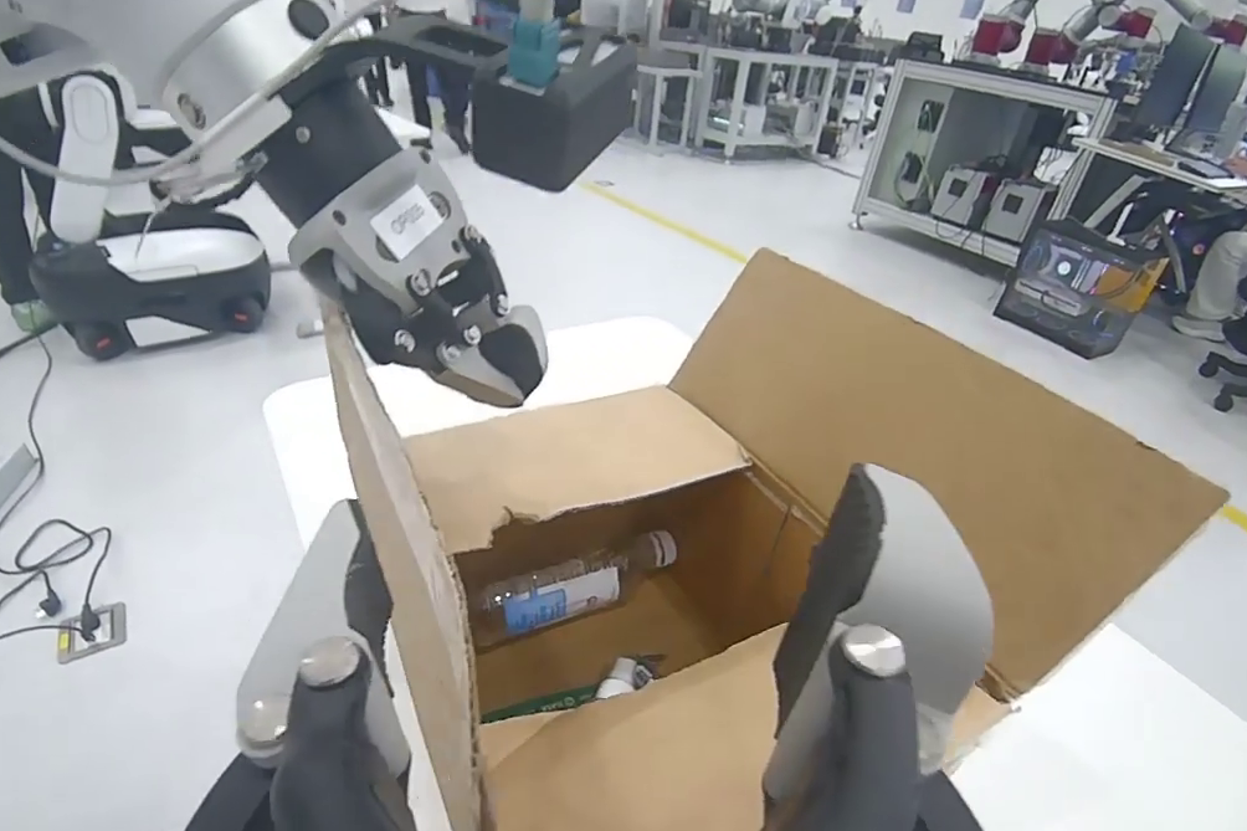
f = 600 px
Query: Moving the box located at (x=1077, y=287) toward the bottle located at (x=530, y=601): is that a move to the left or to the right in this view?
Result: Left
Query: Which way, up or down in the image, would the box located at (x=1077, y=287) have to slide to end up at the bottle located at (x=530, y=601)?
Result: Down
Query: compared to the bottle located at (x=530, y=601), is the box located at (x=1077, y=287) closer to or farther from the camera?
Result: Farther
Query: Does the box located at (x=1077, y=287) measure under 30 cm across? Write 1 for yes and 0 for no.
Result: 0
